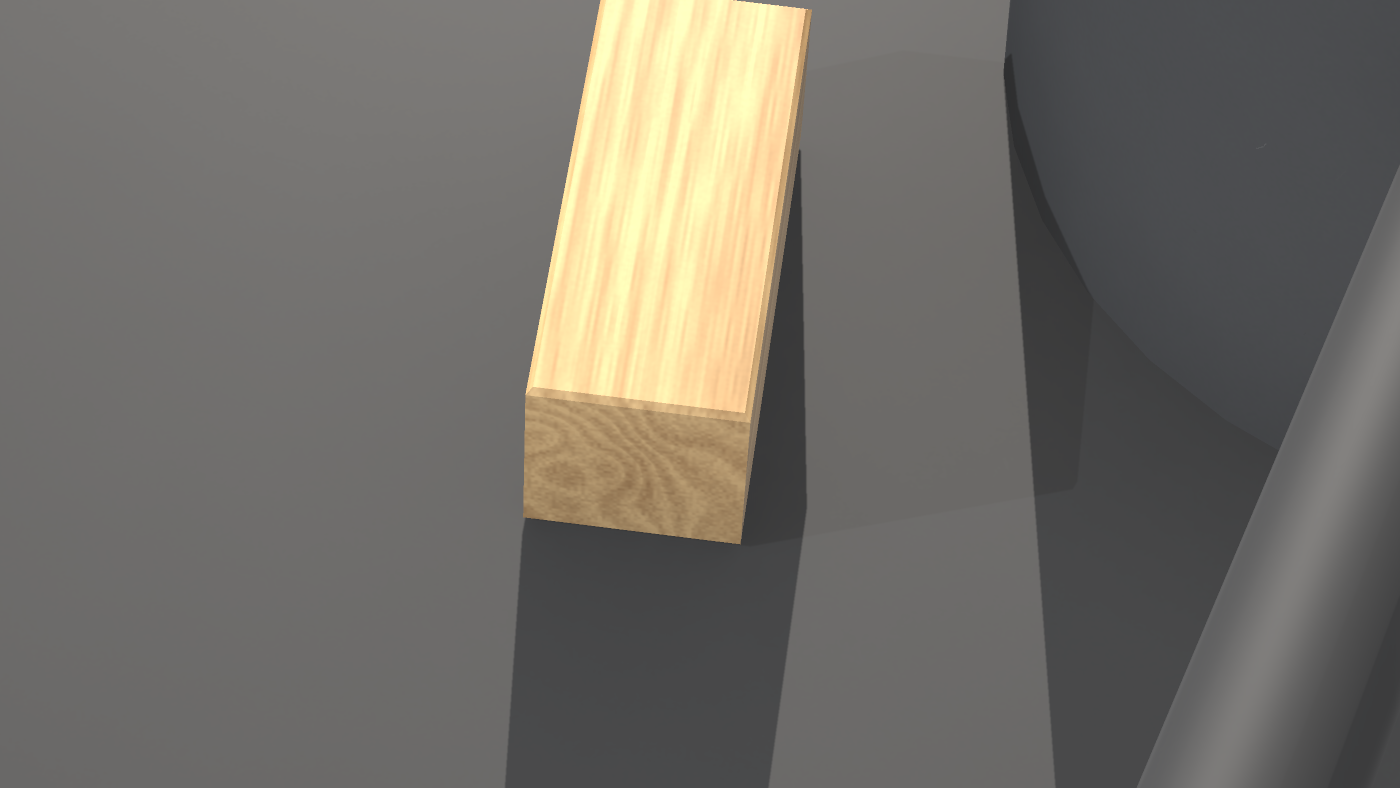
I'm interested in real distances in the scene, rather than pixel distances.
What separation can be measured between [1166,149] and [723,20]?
0.225ft

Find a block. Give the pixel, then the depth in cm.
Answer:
(666, 268), 60.0 cm

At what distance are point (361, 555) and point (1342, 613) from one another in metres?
0.179

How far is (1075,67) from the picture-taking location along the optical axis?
24.18 inches

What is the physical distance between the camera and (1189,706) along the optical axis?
0.456 metres

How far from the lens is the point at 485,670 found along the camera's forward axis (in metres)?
0.593

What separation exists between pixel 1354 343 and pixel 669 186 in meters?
0.136

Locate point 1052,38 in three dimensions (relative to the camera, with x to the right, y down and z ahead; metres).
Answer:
(0.048, -0.049, 0.621)

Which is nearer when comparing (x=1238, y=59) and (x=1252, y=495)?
(x=1238, y=59)

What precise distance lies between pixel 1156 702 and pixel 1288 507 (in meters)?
0.121

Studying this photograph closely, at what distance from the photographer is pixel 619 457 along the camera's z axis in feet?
1.951

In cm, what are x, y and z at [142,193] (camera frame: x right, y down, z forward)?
(-7.9, -2.8, 64.1)

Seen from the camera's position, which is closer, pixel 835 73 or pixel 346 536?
pixel 346 536

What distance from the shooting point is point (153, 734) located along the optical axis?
58.4 cm

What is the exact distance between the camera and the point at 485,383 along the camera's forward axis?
0.623 metres

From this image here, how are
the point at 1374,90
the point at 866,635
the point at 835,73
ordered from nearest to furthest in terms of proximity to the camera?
1. the point at 1374,90
2. the point at 866,635
3. the point at 835,73

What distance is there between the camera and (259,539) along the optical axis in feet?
1.983

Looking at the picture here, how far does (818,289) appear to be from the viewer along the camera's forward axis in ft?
2.085
